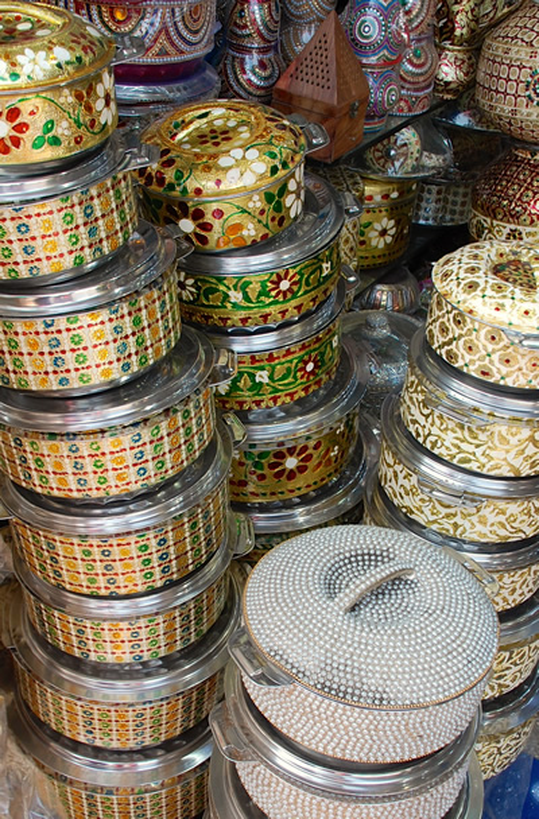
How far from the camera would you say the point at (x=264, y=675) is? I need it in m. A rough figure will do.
1.2
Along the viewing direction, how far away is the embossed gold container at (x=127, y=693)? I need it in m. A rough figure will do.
1.4
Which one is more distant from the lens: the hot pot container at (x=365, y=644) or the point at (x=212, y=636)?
point at (x=212, y=636)
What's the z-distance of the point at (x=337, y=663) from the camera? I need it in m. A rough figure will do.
1.2
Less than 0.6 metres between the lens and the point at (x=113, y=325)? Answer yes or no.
No.
